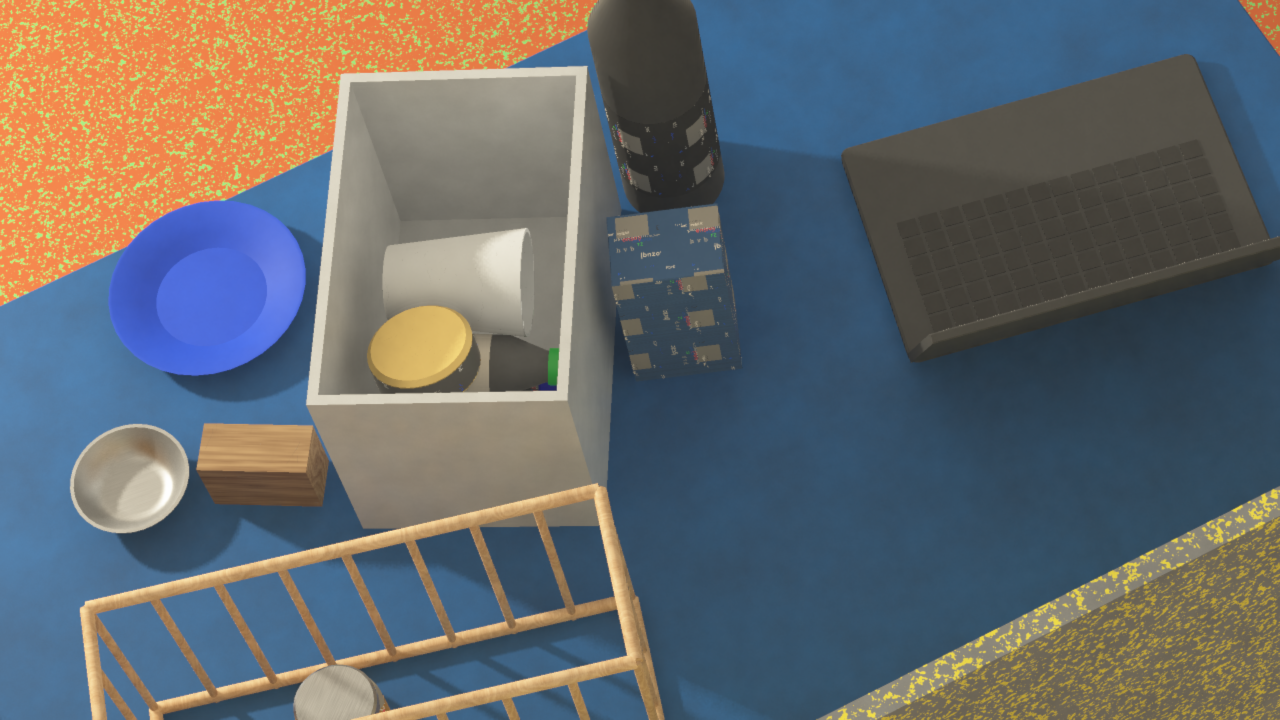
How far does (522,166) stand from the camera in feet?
8.43

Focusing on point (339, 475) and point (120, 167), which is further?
point (120, 167)

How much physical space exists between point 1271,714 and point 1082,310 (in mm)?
379

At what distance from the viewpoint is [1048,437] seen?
248.8cm

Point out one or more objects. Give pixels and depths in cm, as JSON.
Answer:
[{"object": "can", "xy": [424, 352], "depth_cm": 239.1}, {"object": "block", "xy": [263, 464], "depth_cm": 248.9}]

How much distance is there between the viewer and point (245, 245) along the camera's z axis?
2.66 meters

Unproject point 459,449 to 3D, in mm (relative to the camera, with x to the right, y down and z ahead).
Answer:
(-140, 69, 2386)

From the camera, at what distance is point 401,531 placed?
2279mm

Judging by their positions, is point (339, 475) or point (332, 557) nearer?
point (332, 557)

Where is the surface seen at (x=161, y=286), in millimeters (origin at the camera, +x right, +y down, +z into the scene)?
(-413, -63, 2652)

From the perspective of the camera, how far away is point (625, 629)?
222.0 centimetres

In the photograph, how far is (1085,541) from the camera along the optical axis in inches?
96.08

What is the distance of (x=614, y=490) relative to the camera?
2.51 m

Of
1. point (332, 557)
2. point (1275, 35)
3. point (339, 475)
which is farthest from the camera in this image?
point (1275, 35)

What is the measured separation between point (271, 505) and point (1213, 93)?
2.856ft

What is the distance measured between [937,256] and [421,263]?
440 millimetres

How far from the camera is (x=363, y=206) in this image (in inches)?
98.72

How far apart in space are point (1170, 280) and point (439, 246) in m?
0.57
